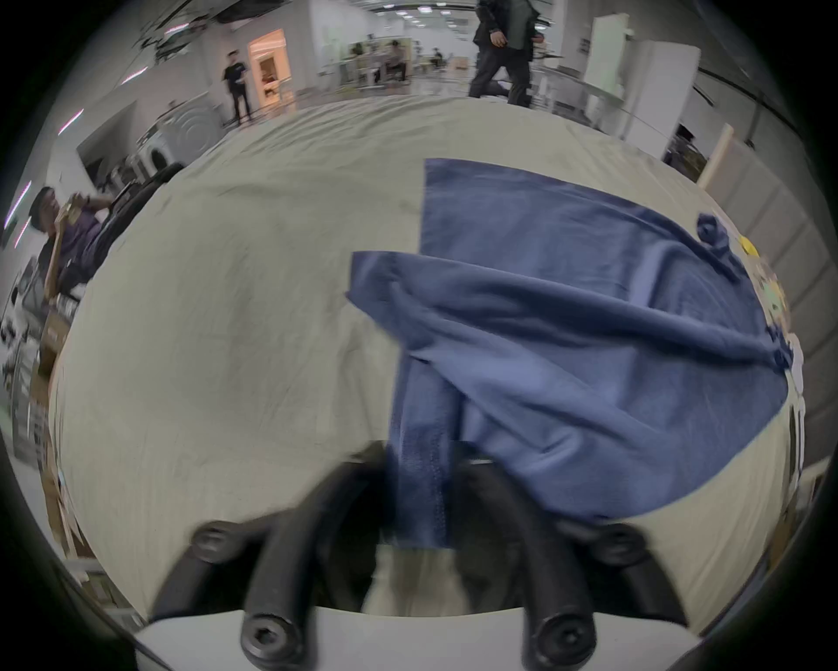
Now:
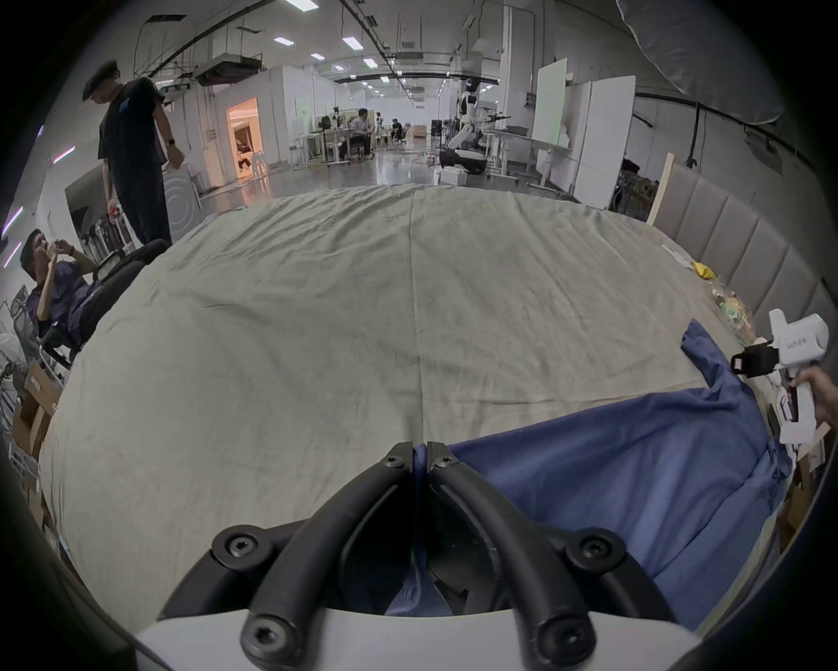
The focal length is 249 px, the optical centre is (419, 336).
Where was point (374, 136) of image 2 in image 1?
[411, 64]
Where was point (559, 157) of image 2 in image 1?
[612, 106]
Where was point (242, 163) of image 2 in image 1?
[268, 92]
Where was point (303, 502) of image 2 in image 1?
[281, 374]
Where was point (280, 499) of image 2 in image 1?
[254, 371]
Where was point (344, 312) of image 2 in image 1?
[366, 180]
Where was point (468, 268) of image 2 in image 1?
[510, 158]
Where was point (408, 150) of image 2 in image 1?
[449, 79]
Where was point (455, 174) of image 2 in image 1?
[498, 104]
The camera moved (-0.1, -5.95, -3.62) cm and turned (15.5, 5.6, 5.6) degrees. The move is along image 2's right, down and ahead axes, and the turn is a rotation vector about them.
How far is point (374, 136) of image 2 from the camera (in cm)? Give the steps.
In image 1: (411, 64)
Lens distortion: too large to triangulate
Estimated depth ≈ 446.4 cm
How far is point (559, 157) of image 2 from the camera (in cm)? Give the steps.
In image 1: (612, 106)
Lens distortion: too large to triangulate
Estimated depth ≈ 271.9 cm
